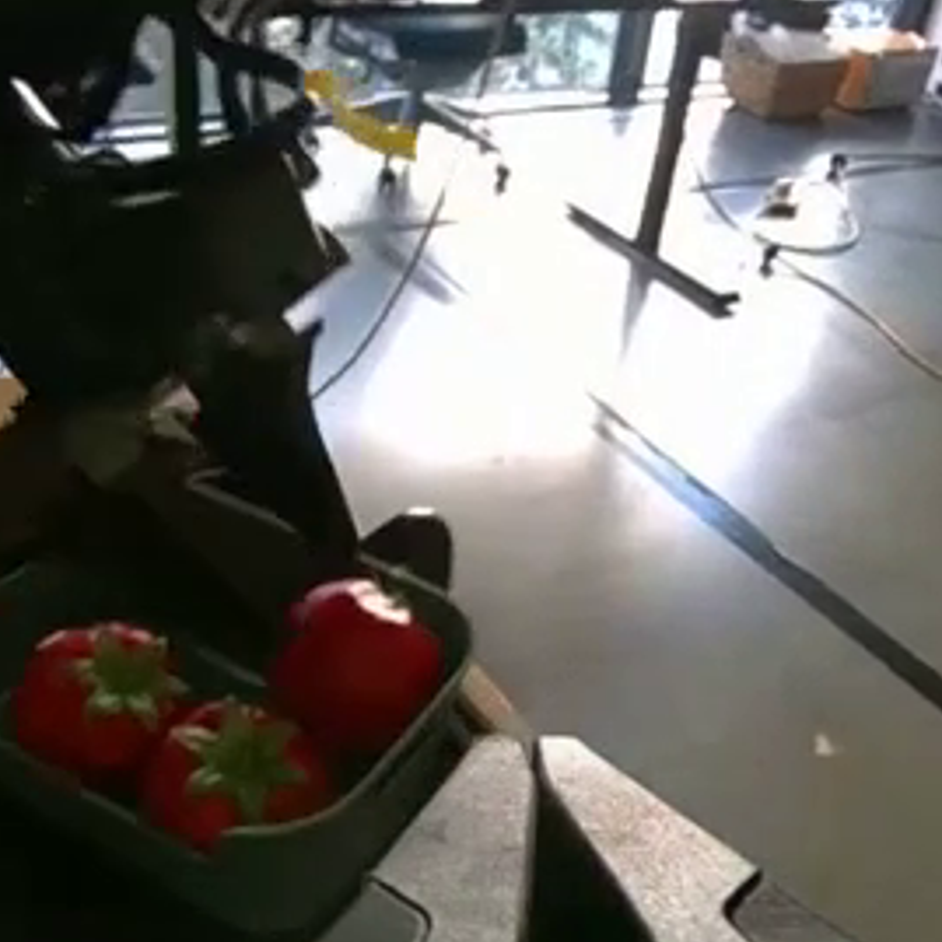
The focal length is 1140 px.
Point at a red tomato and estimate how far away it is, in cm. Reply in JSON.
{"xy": [232, 775], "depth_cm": 39.7}
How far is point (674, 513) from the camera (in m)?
2.279
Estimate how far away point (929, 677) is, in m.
1.947
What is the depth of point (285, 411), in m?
0.395
